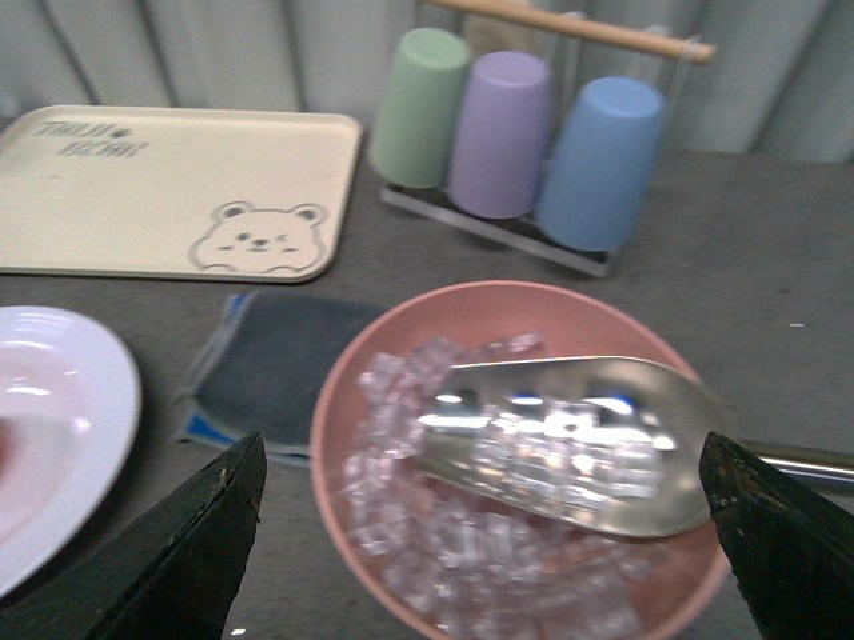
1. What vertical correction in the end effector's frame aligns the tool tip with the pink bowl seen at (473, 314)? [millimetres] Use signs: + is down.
86
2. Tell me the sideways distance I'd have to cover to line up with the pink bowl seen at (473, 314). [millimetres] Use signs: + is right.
19
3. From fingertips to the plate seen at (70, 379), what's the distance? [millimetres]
374
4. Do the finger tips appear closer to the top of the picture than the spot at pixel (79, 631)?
yes
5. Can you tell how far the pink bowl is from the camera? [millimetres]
324
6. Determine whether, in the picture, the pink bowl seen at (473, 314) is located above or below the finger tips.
above
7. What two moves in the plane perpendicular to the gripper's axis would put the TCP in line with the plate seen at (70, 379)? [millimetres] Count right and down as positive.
[-260, 148]
